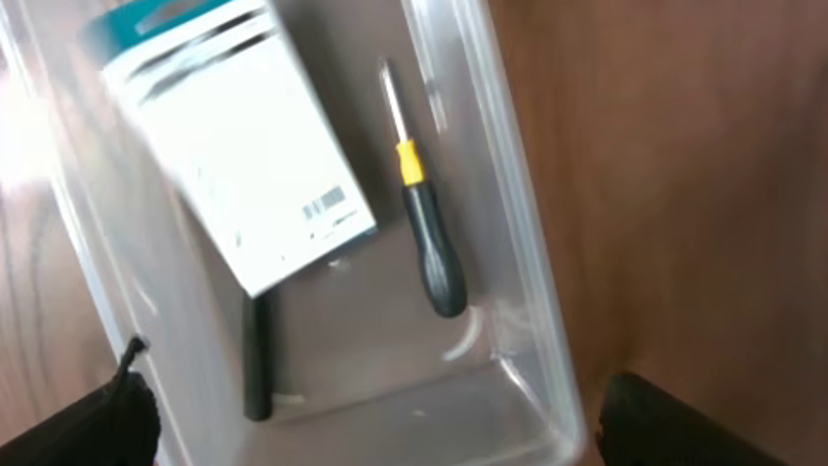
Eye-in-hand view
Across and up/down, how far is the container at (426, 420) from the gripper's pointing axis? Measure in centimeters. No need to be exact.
3 to the right, 18 down
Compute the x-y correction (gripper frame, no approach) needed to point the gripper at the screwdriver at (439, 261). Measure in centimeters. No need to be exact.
4 to the right, 9 down
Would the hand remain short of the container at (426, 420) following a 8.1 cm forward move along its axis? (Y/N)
Y.
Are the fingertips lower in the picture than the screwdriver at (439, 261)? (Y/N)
Y.
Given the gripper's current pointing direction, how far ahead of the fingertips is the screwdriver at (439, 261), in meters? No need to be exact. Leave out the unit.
0.21
